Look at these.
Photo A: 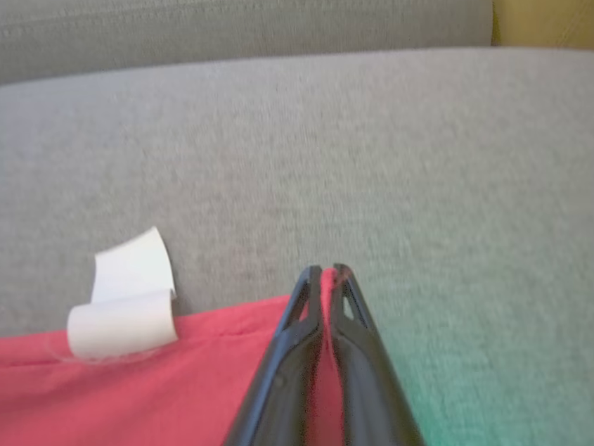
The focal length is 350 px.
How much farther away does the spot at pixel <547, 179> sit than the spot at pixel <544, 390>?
about 43 millimetres
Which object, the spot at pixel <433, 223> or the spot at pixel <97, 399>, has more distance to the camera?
the spot at pixel <433, 223>
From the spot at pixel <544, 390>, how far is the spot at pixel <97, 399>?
about 139 millimetres
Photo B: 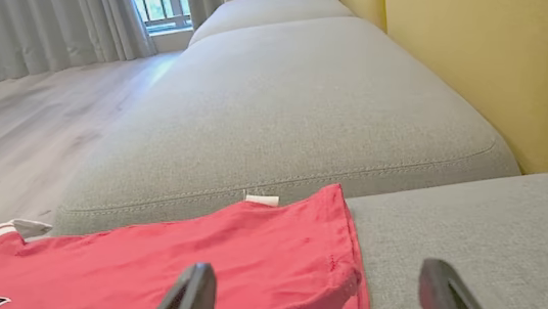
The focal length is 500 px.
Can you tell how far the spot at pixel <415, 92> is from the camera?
about 700 millimetres
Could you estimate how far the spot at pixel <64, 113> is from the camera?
about 2536 millimetres
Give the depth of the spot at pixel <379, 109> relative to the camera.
about 640 millimetres
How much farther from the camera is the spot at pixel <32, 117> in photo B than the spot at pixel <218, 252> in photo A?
2429 millimetres
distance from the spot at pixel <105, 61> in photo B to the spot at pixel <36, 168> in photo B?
about 2054 millimetres
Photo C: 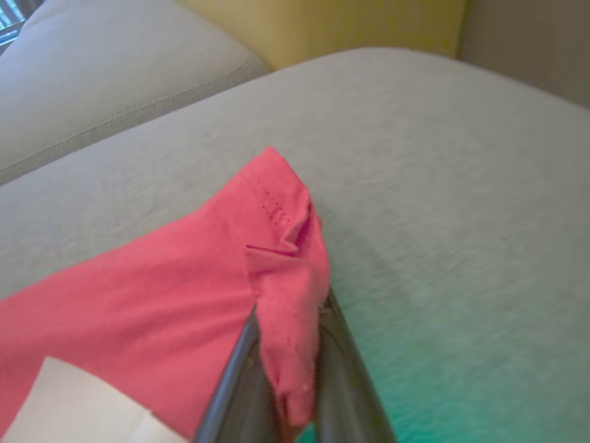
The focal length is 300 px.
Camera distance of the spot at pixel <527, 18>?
about 452 millimetres
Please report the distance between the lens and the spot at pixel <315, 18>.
about 422 millimetres
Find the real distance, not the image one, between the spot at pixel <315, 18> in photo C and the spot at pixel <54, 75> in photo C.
about 386 millimetres
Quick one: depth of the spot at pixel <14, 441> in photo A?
about 97 millimetres
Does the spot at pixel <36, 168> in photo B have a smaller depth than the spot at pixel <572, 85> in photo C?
no
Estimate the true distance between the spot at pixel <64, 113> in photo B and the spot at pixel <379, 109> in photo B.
about 2211 millimetres
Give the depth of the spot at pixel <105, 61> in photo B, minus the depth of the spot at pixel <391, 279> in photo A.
3609 millimetres
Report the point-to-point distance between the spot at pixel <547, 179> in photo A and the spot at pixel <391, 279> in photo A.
about 88 millimetres
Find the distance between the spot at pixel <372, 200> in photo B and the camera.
about 399 millimetres
